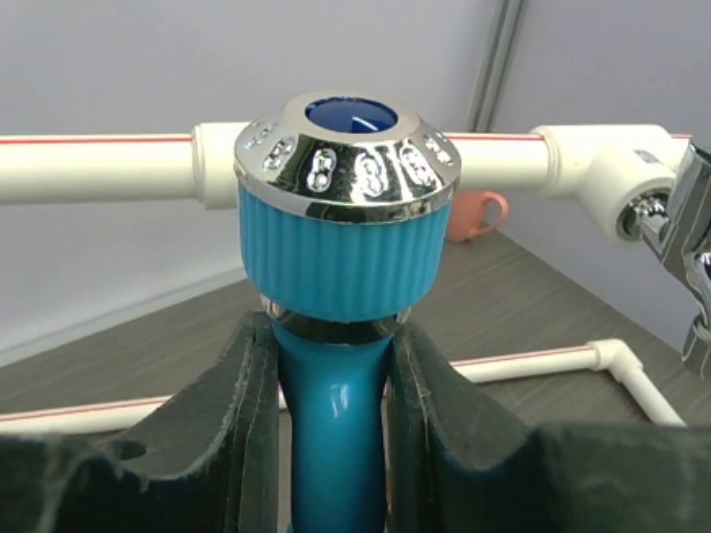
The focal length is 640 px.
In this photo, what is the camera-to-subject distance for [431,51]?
84.2cm

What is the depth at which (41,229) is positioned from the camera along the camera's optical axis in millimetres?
625

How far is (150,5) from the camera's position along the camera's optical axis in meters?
0.575

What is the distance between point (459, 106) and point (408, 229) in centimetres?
88.4

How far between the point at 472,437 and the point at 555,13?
875mm

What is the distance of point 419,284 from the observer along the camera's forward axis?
11.2 centimetres

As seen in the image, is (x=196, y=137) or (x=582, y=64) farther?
(x=582, y=64)

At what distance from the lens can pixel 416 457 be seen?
0.261 ft

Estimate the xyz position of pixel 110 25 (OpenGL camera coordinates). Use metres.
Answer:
(-0.219, 0.215, -0.561)

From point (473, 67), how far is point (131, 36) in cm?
50.9

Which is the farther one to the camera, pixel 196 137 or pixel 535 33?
pixel 535 33

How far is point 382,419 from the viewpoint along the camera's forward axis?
0.126m

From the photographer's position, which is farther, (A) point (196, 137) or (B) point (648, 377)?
(B) point (648, 377)

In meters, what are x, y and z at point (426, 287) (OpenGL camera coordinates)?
(0.013, -0.004, -0.115)

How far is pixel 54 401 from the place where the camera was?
0.613 m

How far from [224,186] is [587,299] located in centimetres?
71.1

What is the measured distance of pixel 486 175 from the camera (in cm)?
27.0
